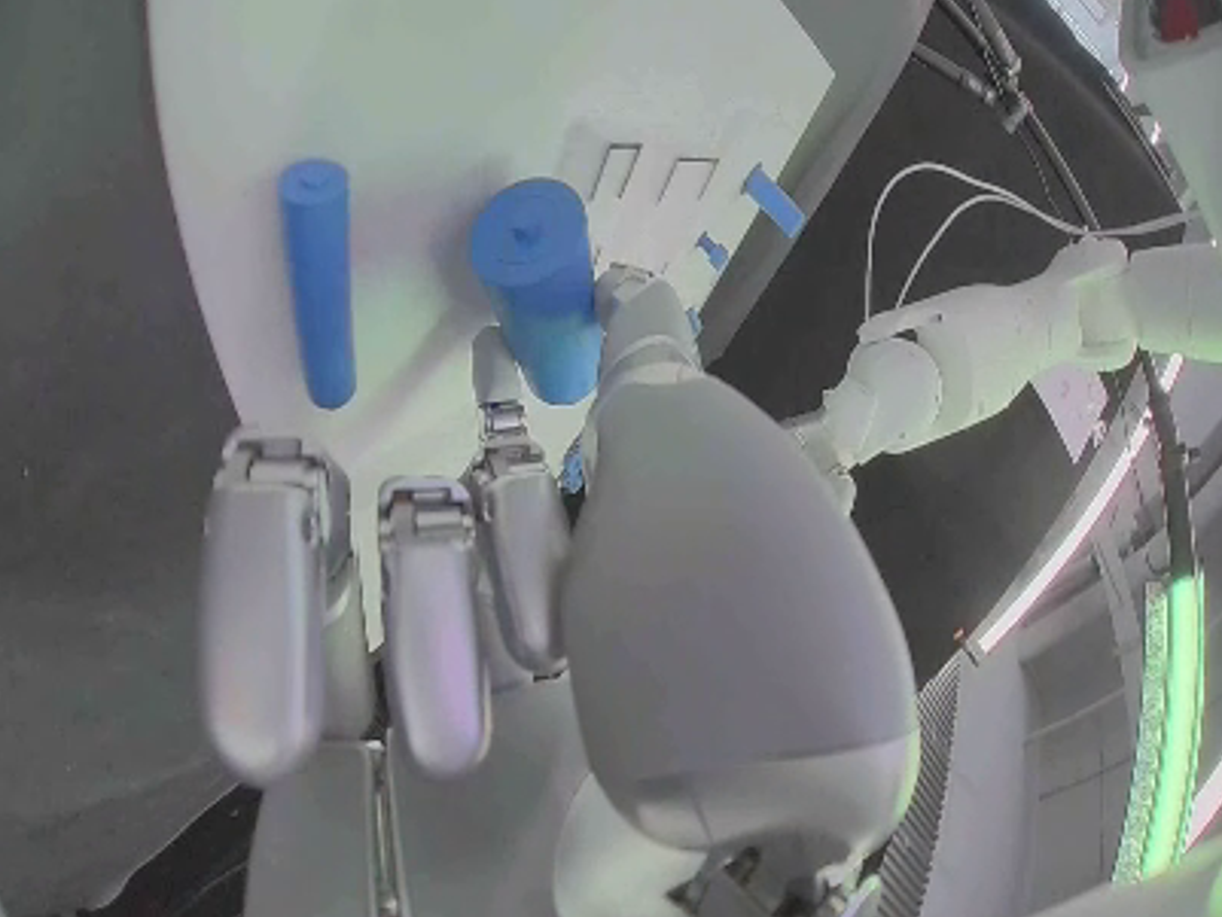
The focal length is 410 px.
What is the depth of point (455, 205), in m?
0.103
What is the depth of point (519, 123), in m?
0.099
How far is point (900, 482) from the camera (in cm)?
88.0
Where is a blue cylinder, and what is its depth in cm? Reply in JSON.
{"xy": [315, 190], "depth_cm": 6.1}
